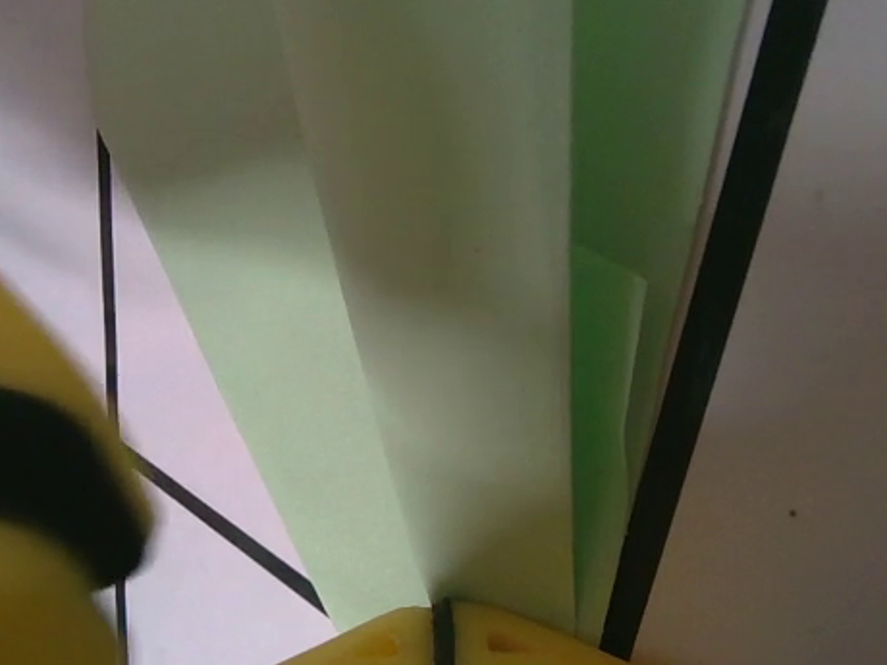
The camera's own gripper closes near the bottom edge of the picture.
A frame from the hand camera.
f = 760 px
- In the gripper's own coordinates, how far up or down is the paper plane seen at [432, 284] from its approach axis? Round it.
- Move 4cm up.
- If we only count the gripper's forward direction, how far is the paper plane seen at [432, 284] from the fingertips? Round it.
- 1cm from the fingertips.
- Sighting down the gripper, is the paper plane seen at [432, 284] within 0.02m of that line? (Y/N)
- N
